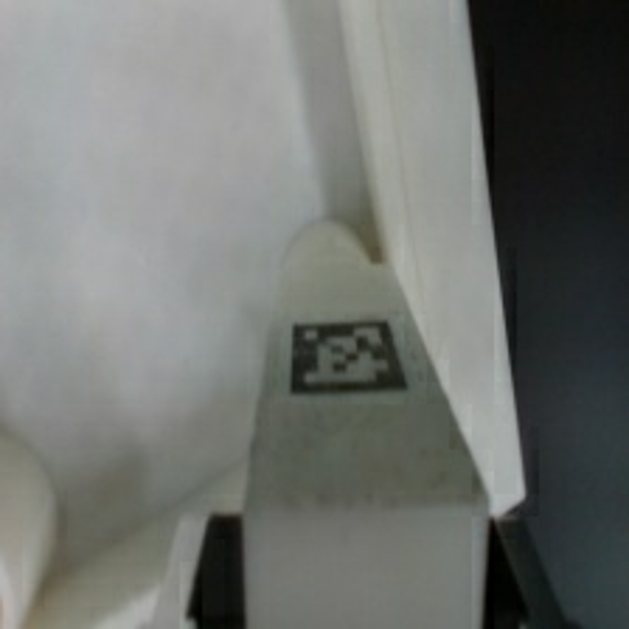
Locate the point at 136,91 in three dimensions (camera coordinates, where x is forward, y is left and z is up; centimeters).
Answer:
(13.2, 5.4, 3.7)

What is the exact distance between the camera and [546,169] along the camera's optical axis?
14.6 centimetres

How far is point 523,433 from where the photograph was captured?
16.1cm

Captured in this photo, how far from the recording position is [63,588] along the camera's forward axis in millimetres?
152

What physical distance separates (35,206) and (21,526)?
0.184ft

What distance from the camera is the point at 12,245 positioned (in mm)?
138

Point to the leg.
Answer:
[352,422]

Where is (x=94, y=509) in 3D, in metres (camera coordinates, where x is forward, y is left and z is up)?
(0.155, 0.078, -0.039)

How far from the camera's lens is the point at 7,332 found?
5.62 inches

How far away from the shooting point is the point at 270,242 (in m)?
0.142

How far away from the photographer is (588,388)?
0.527 feet

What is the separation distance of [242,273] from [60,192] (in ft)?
0.186

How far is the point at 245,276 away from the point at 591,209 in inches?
4.56

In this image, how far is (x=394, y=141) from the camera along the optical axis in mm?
112

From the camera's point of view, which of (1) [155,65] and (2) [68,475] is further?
(2) [68,475]

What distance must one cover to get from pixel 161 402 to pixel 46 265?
43 millimetres
